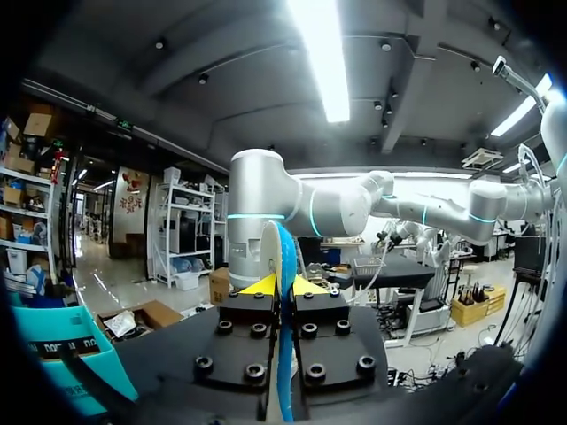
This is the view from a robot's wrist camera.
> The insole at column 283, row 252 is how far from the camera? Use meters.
roughly 0.108 meters
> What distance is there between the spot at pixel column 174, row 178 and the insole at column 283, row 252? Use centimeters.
roughly 341.5 centimeters
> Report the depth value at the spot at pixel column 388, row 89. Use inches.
roughly 92.3 inches
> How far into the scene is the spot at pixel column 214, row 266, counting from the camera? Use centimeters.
roughly 375.0 centimeters
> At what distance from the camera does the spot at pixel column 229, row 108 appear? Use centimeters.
roughly 326.4 centimeters
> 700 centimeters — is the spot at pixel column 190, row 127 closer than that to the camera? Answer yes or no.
yes
